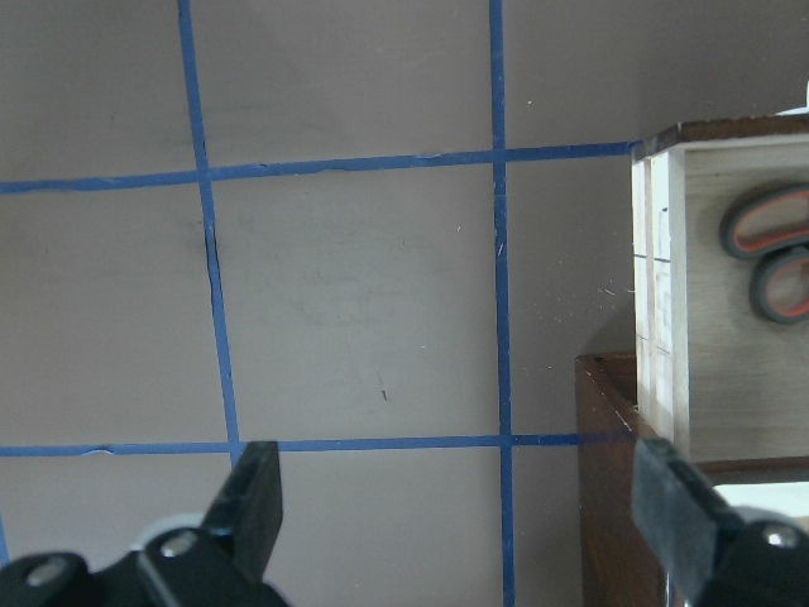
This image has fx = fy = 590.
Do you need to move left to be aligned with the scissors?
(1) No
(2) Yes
(1) No
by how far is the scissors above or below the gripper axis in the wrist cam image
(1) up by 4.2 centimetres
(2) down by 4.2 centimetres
(1) up by 4.2 centimetres
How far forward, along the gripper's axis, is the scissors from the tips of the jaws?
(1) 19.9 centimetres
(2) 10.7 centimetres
(1) 19.9 centimetres
